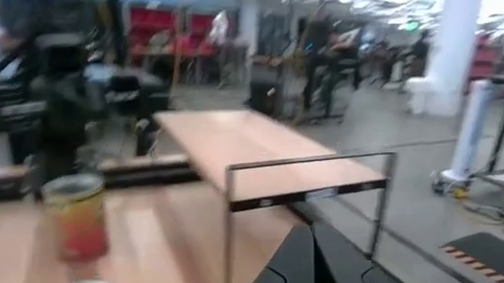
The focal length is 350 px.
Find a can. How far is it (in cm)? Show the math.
Pixel: (74, 193)
Endpoints: (72, 175), (78, 259)
Size in the image = √((78 − 72)² + (259 − 175)²) = 84 px
Actual size ≈ 11.2 cm
Depth = focal length × actual size / size in the image = 350 × 11.2 / 84 = 46.7 cm
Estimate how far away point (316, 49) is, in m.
5.08
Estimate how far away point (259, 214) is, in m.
0.63
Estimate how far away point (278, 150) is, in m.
0.49
